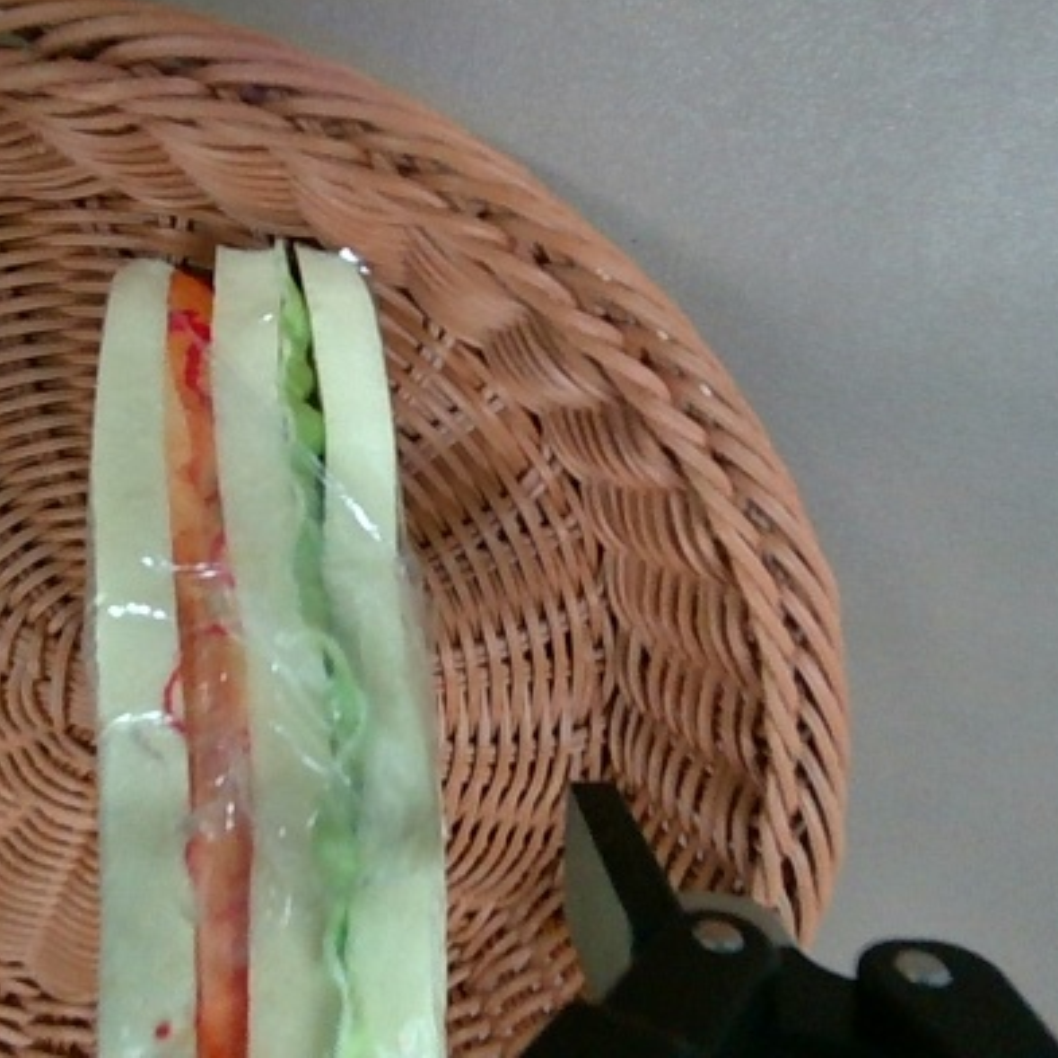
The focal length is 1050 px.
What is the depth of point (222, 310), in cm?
17.9
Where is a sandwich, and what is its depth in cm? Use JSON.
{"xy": [267, 782], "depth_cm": 14.3}
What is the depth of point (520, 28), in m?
0.197
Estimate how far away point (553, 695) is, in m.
0.234
